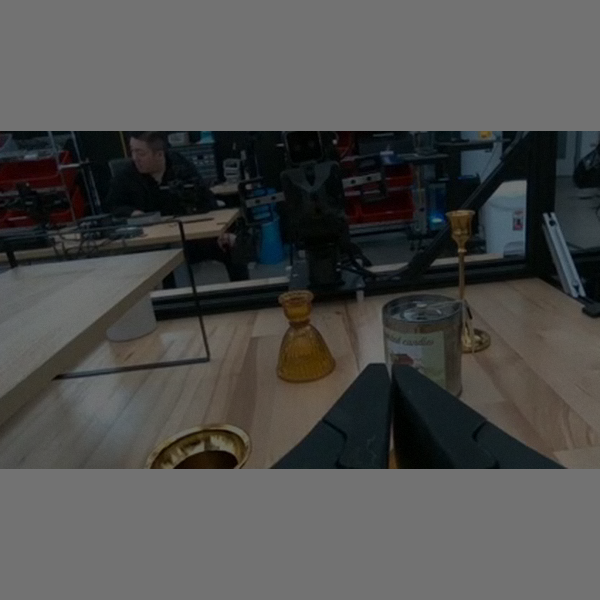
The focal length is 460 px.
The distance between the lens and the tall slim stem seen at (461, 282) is 515 mm.
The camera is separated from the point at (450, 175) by 4052 mm.
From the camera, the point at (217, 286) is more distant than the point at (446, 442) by 800 mm.
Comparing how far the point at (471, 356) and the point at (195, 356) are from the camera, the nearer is the point at (471, 356).
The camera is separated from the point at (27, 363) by 276 mm.
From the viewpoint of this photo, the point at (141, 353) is 659 mm away.
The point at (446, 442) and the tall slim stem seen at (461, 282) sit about 481 mm from each other.
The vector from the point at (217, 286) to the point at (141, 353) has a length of 239 mm.
